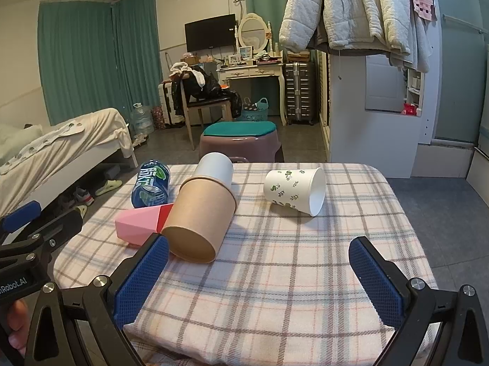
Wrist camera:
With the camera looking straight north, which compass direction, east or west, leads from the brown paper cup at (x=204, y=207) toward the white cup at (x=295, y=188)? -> east
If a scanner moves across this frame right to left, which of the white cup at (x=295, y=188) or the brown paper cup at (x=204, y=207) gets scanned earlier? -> the white cup
